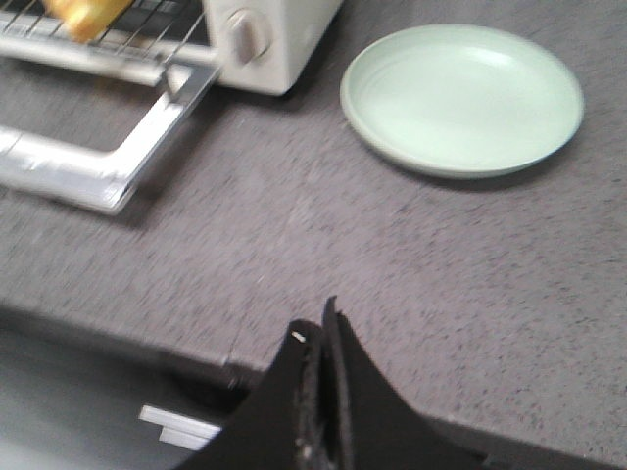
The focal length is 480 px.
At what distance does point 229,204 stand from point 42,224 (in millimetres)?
141

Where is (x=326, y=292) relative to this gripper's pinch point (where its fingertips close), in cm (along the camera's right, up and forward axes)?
(0.8, -1.4, 20.7)

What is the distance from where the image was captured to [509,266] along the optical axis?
332 millimetres

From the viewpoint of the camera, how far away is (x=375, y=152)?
0.41 meters

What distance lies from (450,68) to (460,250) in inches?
8.39

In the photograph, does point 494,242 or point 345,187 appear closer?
point 494,242

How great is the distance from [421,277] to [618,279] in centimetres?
12.9

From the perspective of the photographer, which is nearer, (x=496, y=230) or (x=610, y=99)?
(x=496, y=230)

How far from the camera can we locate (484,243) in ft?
1.13

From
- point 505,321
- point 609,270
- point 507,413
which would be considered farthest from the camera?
point 609,270

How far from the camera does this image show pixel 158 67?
16.53 inches

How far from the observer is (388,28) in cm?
52.9

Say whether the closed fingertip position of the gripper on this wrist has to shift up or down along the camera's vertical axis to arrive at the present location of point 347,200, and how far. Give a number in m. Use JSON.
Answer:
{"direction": "up", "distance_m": 0.050}

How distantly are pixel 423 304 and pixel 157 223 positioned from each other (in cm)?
20.3

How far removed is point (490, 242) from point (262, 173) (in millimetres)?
184

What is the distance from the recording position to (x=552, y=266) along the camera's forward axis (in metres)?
0.33

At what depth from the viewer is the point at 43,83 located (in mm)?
481

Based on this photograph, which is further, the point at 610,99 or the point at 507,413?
the point at 610,99

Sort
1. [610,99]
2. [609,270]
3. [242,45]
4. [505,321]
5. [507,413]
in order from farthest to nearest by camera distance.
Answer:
[610,99], [242,45], [609,270], [505,321], [507,413]

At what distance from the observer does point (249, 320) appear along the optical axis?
0.31 m

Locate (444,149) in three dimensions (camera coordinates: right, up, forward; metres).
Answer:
(0.111, 0.062, 0.401)

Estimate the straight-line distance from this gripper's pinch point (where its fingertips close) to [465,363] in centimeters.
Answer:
20.2

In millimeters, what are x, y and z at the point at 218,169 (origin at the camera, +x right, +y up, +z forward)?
(-76, 45, 401)

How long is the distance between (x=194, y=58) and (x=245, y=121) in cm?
6.9

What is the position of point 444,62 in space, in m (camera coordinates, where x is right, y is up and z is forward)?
(0.130, 0.157, 0.473)

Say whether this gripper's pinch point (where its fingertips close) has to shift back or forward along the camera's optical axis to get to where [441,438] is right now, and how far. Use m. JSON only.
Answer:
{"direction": "back", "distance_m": 0.049}

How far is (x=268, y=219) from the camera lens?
365mm
